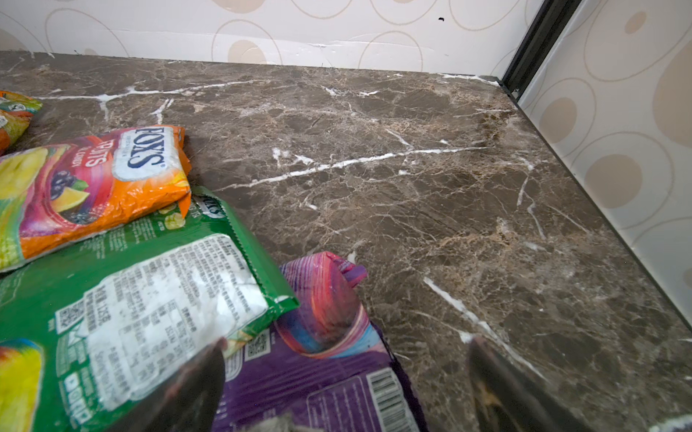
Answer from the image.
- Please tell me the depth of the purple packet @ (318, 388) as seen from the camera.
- It's 10.8cm away.
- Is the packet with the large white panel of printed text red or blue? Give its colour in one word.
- Green
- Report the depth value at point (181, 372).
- Somewhere near 7.3cm.
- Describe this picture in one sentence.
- Several colourful snack packets lie on the left side of a dark, stone-look surface with pale panels behind and beside it.
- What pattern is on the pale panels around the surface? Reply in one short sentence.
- They have thin round outlines with beige spots inside.
